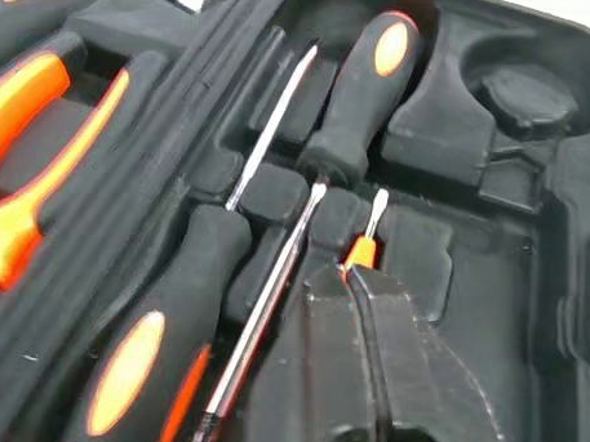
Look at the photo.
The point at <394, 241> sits 14.8 cm from the camera.
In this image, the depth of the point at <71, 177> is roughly 15.3 cm.
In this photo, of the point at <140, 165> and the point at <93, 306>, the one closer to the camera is the point at <93, 306>.
